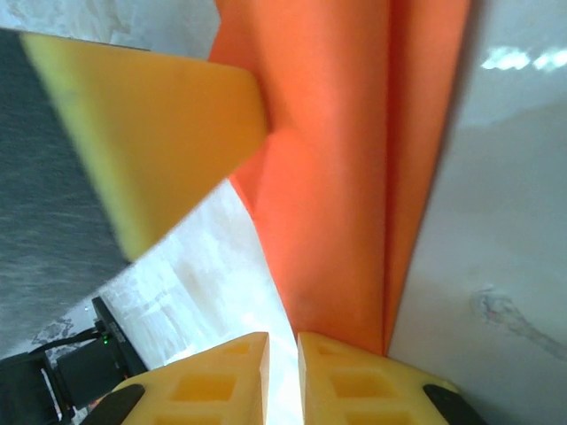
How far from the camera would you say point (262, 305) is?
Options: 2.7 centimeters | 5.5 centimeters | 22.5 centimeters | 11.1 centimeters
11.1 centimeters
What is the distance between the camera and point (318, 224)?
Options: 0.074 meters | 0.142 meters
0.074 meters
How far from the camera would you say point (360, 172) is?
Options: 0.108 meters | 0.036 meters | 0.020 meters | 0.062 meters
0.062 meters
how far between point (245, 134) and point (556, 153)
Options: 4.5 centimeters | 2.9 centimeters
4.5 centimeters
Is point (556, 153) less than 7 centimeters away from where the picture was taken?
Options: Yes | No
Yes
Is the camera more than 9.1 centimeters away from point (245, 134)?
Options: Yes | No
No
